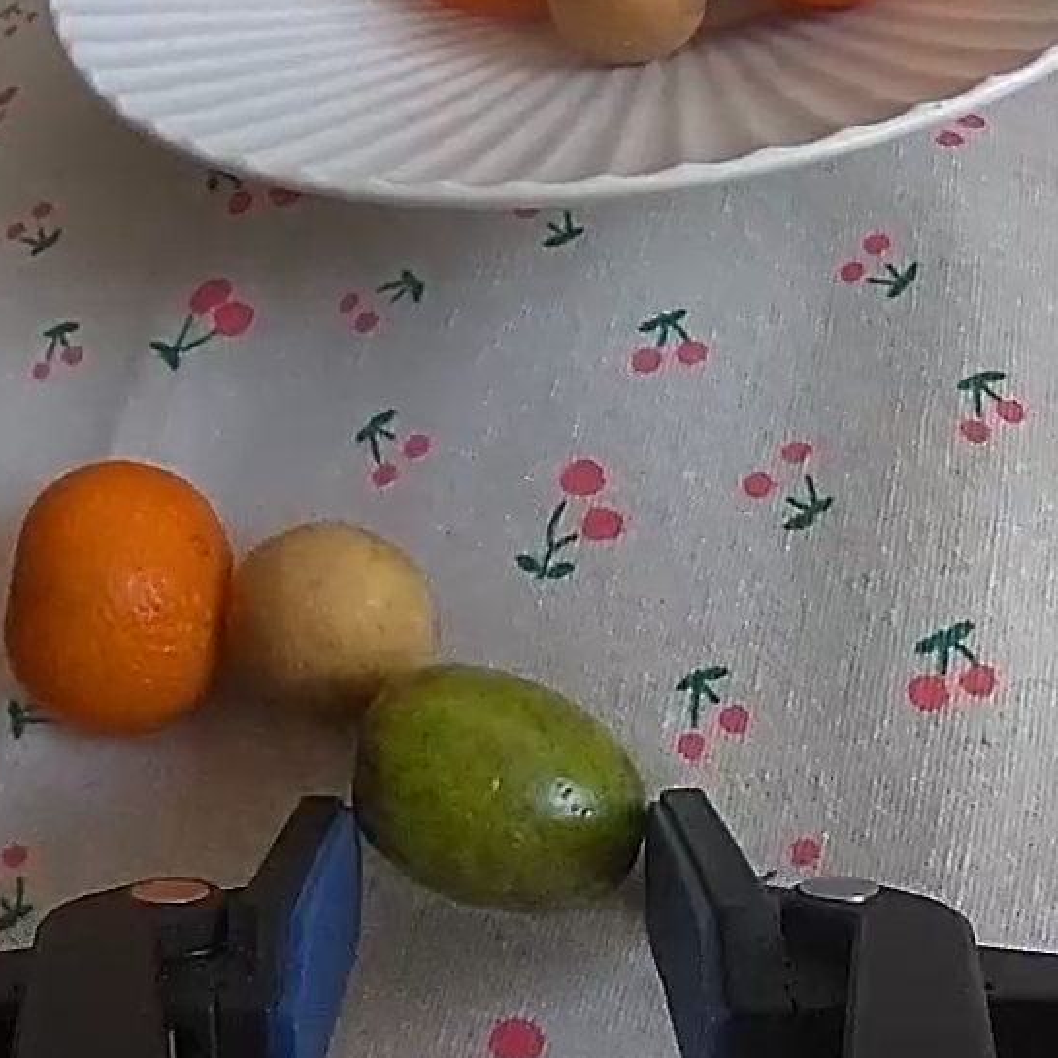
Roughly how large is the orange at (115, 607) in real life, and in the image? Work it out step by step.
True span ≈ 3.5 cm
Opposite edges: (98, 731), (136, 462)
Span in the image = √((136 - 98)² + (731 - 462)²) = 272 px
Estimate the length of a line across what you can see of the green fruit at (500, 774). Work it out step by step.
True span ≈ 2.2 cm
Opposite edges: (487, 906), (510, 676)
Span in the image = √((510 - 487)² + (906 - 676)²) = 231 px
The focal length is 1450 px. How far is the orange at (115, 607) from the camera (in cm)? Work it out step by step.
Distance from the camera = focal length · true span / span in the image = 1450 · 3.5 / 272 = 18.7 cm
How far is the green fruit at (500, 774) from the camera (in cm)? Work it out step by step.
Distance from the camera = focal length · true span / span in the image = 1450 · 2.2 / 231 = 13.8 cm
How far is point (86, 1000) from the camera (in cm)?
8.0
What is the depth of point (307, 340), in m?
0.23
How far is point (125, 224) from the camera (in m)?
0.25
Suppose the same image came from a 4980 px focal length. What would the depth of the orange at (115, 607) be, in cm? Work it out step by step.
Distance from the camera = focal length · true span / span in the image = 4980 · 3.5 / 272 = 64.1 cm
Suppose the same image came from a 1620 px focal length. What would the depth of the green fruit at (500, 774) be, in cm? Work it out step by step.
Distance from the camera = focal length · true span / span in the image = 1620 · 2.2 / 231 = 15.4 cm
